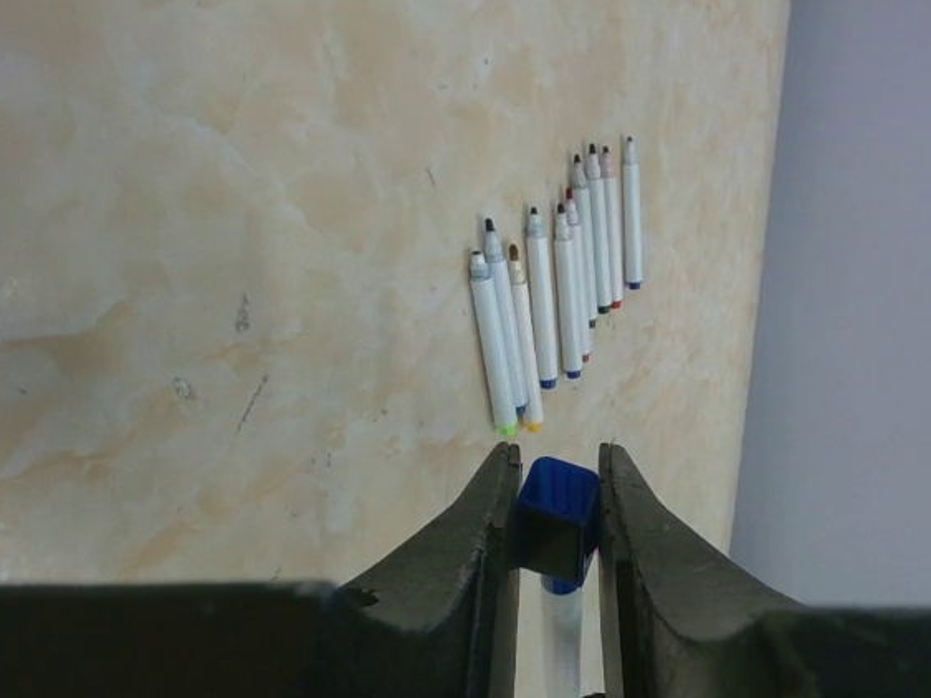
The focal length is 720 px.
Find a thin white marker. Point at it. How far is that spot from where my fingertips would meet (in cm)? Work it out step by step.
Where the fingertips would meet: pixel (559, 462), depth ≈ 14.9 cm
Thin white marker: pixel (569, 298), depth ≈ 34.7 cm
Ahead = object depth - fingertip depth = 34.7 - 14.9 = 19.8 cm
Right of the fingertips ≈ 0.5 cm
Down from the fingertips ≈ -5.4 cm
Straight-line distance = sqrt(ahead^2 + right^2 + down^2) = sqrt(19.8^2 + 0.5^2 + (-5.4)^2) = 20.5 cm
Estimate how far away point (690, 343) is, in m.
0.54
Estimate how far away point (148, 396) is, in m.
0.17
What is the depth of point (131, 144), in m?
0.16
